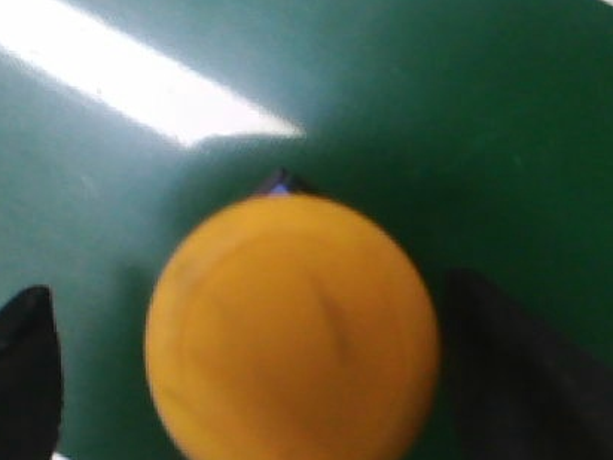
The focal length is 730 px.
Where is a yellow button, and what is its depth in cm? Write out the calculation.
Pixel: (292, 338)
Edges: (146, 350), (439, 350)
Apparent span = 439 - 146 = 293 px
Physical span ~ 4.3 cm
Depth = focal length * physical span / apparent span = 730 * 4.3 / 293 = 10.7 cm
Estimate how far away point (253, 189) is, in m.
0.168
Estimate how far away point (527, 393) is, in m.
0.085
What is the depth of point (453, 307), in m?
0.108
